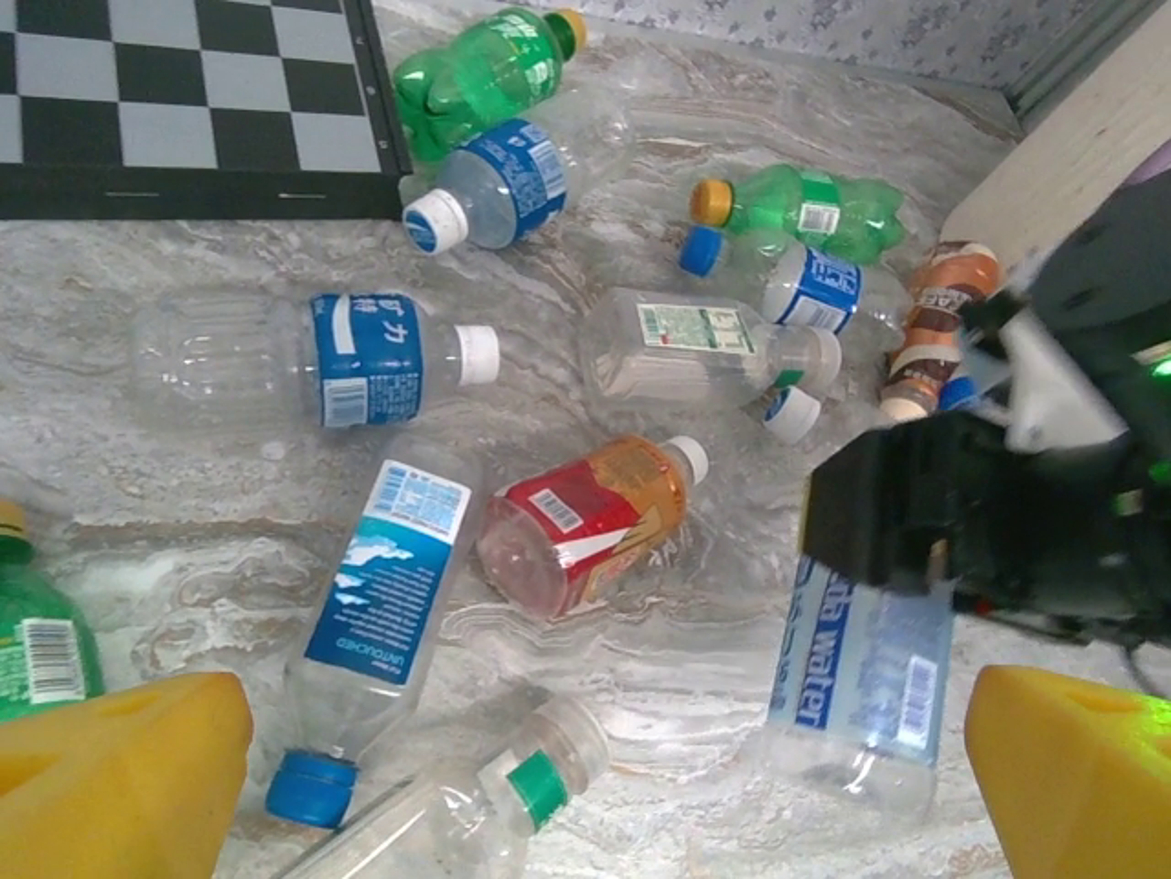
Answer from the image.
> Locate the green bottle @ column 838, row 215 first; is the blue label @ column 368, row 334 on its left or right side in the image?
Left
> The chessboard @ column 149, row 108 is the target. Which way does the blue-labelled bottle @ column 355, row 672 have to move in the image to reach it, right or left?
Left
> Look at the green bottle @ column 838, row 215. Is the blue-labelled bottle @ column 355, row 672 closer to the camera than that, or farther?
Closer
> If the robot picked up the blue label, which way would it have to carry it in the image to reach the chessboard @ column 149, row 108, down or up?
Up
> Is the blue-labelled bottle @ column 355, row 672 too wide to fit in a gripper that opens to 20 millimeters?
Yes
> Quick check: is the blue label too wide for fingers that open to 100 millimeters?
No
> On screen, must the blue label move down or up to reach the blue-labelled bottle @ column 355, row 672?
Down
